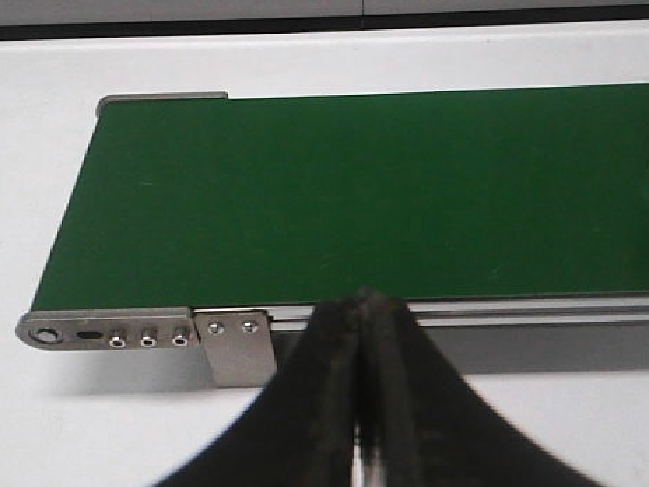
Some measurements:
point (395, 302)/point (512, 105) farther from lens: Point (512, 105)
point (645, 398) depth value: 35.2 cm
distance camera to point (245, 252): 33.7 cm
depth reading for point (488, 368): 36.9 cm
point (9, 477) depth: 34.8 cm
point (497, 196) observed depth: 35.0 cm
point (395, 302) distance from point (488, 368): 27.1 cm
